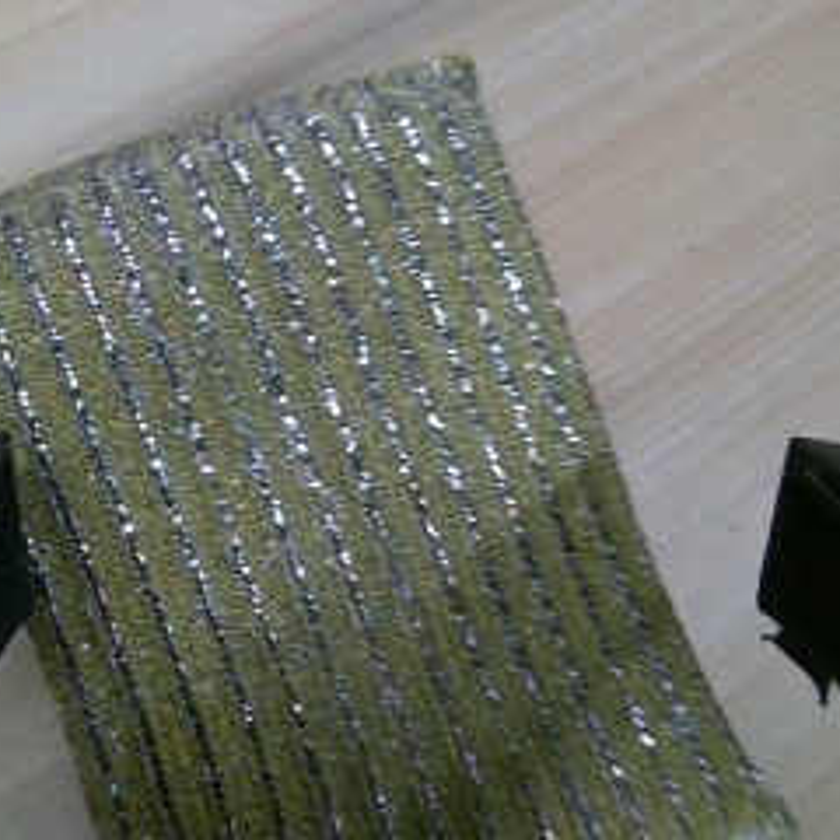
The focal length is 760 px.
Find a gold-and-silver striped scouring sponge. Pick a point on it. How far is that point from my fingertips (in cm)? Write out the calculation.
Where the fingertips would meet: pixel (387, 470), depth: about 11.4 cm
Gold-and-silver striped scouring sponge: pixel (365, 652), depth: about 11.2 cm
Forward = object depth - fingertip depth = 11.2 - 11.4 = -0.2 cm
Right of the fingertips: about -0.3 cm
Down from the fingertips: about 2.7 cm
Straight-line distance = sqrt(forward^2 + right^2 + down^2) = sqrt((-0.2)^2 + (-0.3)^2 + 2.7^2) = 2.7 cm
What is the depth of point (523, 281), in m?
0.12
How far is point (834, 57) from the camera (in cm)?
14.3
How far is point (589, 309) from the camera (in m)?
0.13
